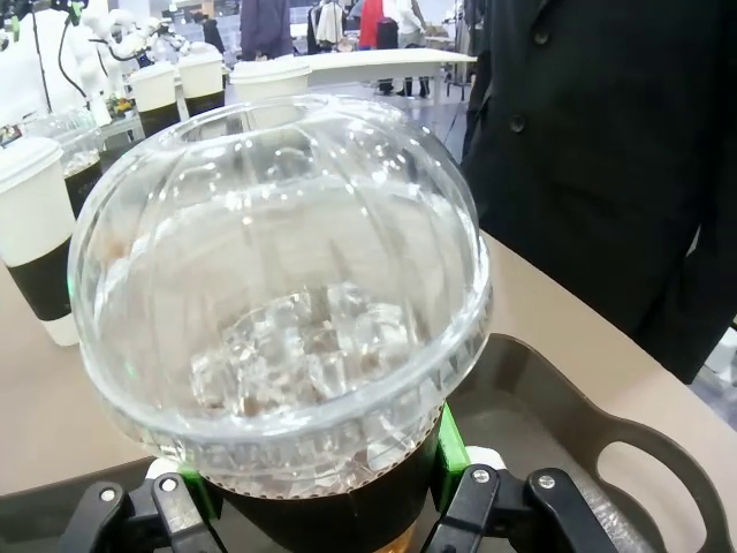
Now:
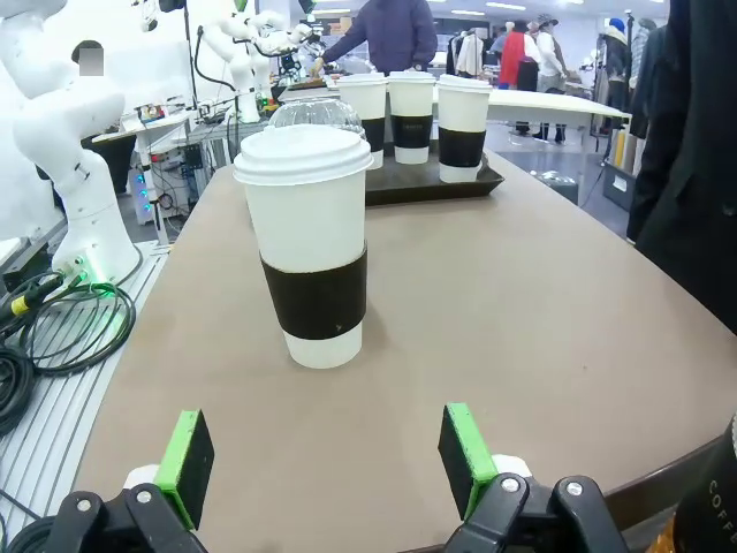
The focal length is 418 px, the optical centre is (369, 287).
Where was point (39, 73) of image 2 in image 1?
out of view
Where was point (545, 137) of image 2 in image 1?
[408, 93]
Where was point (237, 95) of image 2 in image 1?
[89, 100]
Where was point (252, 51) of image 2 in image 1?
[104, 52]
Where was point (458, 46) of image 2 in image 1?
[317, 16]
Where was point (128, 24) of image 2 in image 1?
out of view
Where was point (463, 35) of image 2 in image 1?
[322, 4]
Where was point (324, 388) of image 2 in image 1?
[69, 361]
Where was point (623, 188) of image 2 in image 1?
hidden
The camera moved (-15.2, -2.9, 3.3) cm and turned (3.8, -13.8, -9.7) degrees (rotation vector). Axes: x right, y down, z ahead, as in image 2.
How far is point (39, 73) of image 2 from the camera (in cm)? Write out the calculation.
Match in image 1: out of view, so can't triangulate
Estimated depth ≈ 48.9 cm
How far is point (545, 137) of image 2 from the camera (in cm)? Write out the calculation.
Match in image 1: (408, 93)
Lens distortion: too large to triangulate
Estimated depth ≈ 488.8 cm
